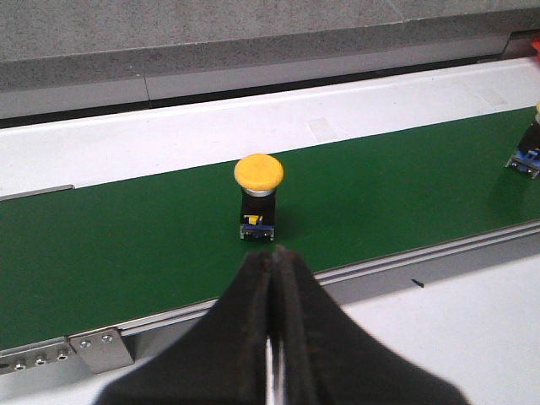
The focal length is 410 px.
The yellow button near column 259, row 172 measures 3.7 cm across.
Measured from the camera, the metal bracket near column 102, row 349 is 32.2 cm away.
